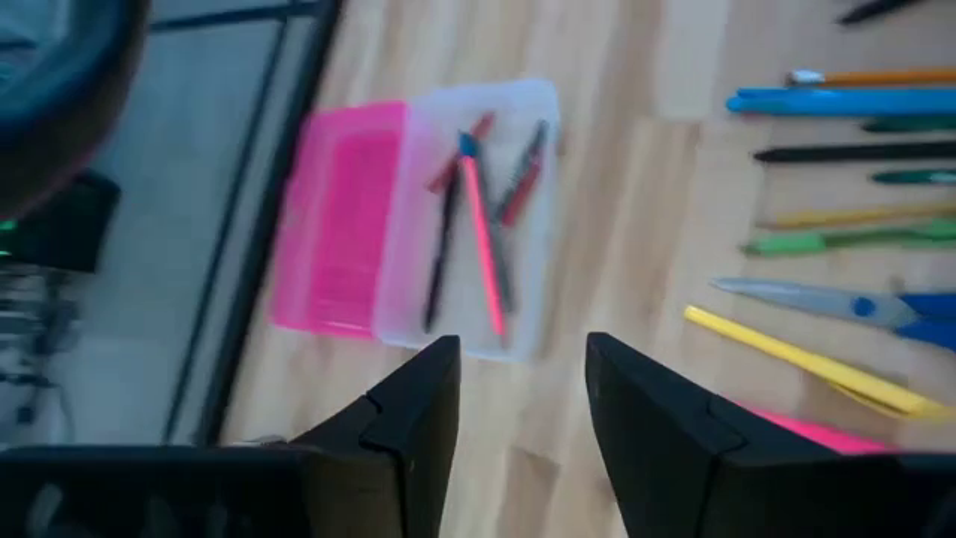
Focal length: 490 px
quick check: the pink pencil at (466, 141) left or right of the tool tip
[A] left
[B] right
[A] left
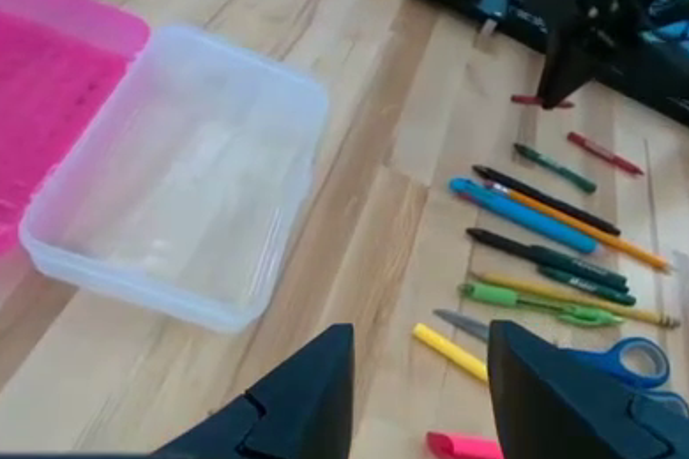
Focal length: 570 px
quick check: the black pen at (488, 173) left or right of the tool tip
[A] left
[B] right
[B] right
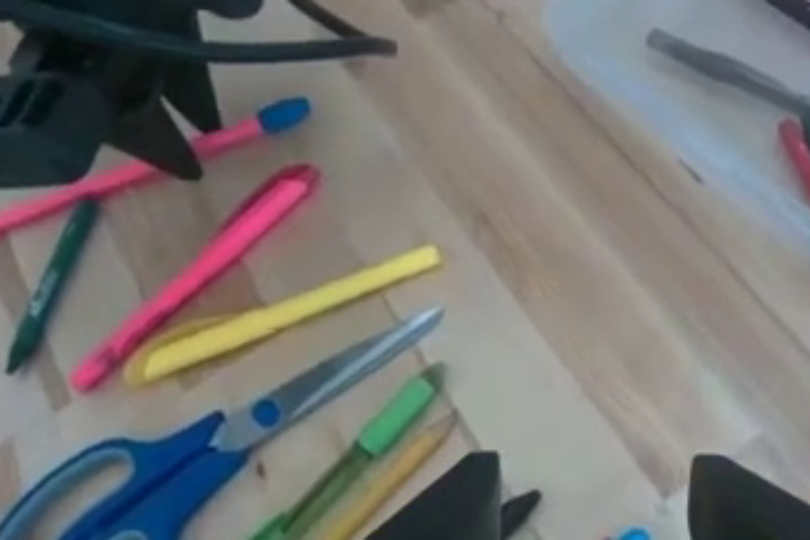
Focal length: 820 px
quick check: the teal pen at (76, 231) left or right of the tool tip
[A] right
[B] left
[B] left
